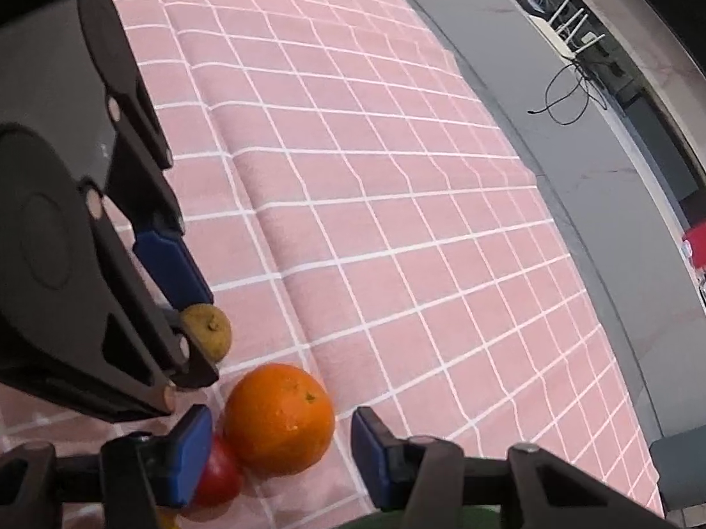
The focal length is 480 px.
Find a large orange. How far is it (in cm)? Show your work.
Location: (277, 416)
Endpoints: (247, 374), (309, 466)
Span in pixels = √((309 - 247)² + (466 - 374)²) = 111 px
Actual span ≈ 4.4 cm
Distance = focal length × actual span / span in pixels = 480 × 4.4 / 111 = 19.0 cm
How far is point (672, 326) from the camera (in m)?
1.138
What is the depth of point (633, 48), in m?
1.172
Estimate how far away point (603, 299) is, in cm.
129.6
